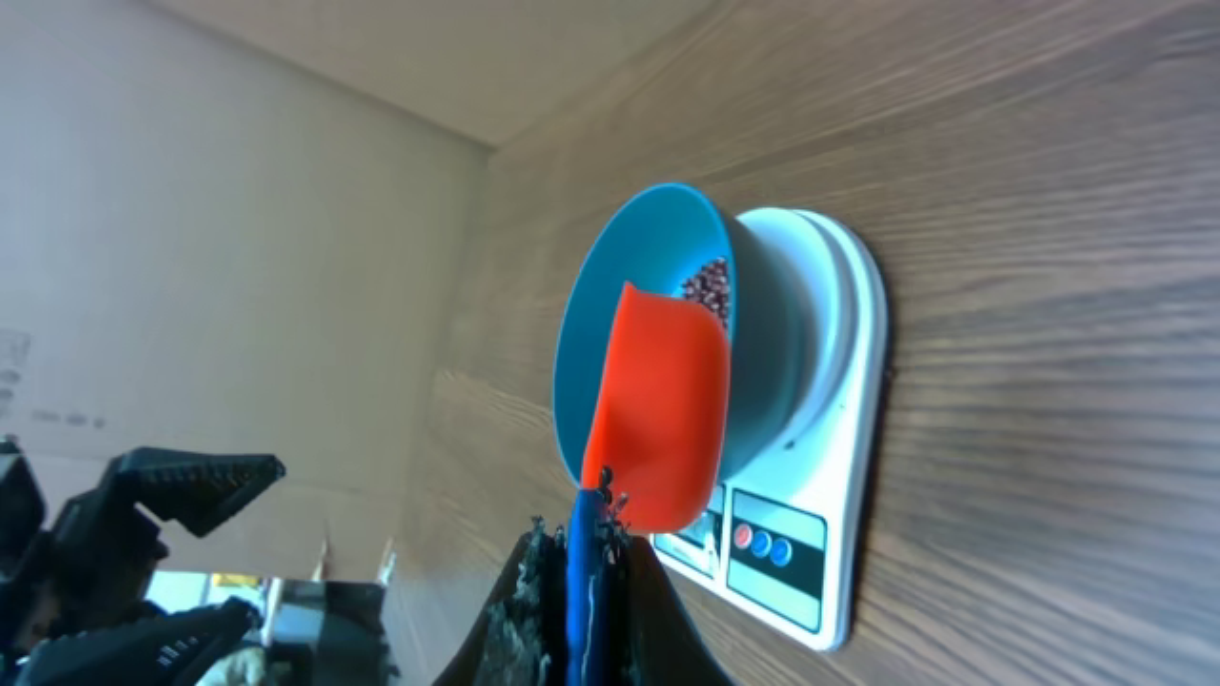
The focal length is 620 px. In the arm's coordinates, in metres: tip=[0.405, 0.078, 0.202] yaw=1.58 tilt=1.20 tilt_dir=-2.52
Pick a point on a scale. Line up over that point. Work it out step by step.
Scale: at (765, 551)
Spot straight below the gripper: (1145, 604)
Error right in the picture ≈ -0.150 m
Error up in the picture ≈ 0.028 m
Picture right, in the arm's axes = (cos(yaw), sin(yaw)) = (cos(1.58), sin(1.58)) = (-0.009, 1.000)
Picture up, in the arm's axes = (-sin(yaw), cos(yaw)) = (-1.000, -0.009)
Move = error right · picture right + error up · picture up = -0.150 · (-0.009, 1.000) + 0.028 · (-1.000, -0.009) = (-0.027, -0.150) m
Goal = tip + move = (0.405, 0.078) + (-0.027, -0.150) = (0.378, -0.072) m
Length of the move = √((-0.027)² + (-0.150)²) = 0.152 m
Already lined up (within 0.02 m)? 0.152 ≥ 0.02, so no
